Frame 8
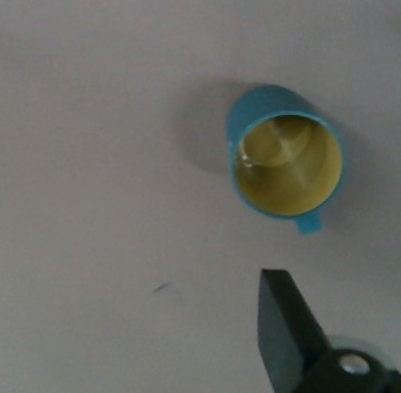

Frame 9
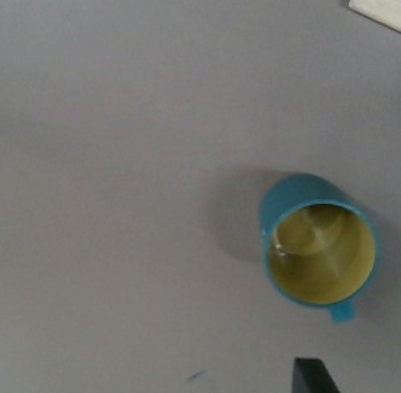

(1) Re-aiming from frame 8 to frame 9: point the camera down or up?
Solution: Up.
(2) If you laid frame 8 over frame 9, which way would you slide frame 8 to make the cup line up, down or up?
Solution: Down.
